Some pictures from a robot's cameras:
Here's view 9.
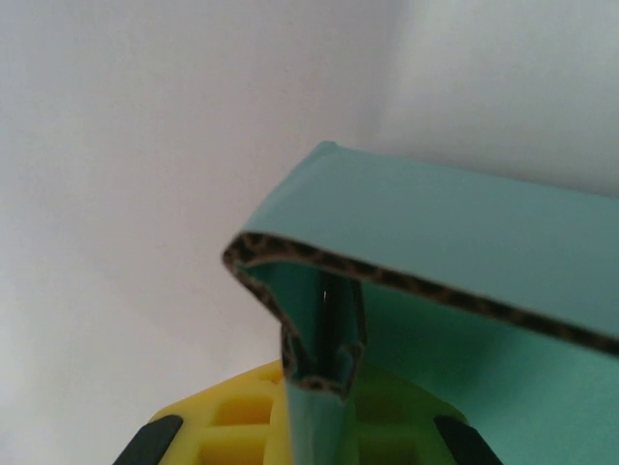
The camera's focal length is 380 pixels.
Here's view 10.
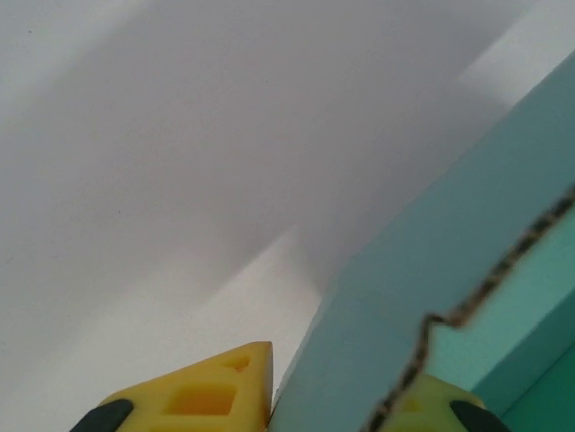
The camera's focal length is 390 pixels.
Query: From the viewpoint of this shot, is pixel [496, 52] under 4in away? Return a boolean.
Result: False
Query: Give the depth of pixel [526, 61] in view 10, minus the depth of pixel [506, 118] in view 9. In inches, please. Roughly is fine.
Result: 6in
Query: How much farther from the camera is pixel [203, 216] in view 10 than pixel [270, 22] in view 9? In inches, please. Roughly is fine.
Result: 5in
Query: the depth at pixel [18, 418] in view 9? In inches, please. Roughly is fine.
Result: 10in
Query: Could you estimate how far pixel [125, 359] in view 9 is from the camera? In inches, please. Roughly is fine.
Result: 6in
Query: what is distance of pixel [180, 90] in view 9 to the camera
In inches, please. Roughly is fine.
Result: 3in
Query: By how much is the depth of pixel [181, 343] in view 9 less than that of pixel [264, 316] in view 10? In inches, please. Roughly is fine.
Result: 3in
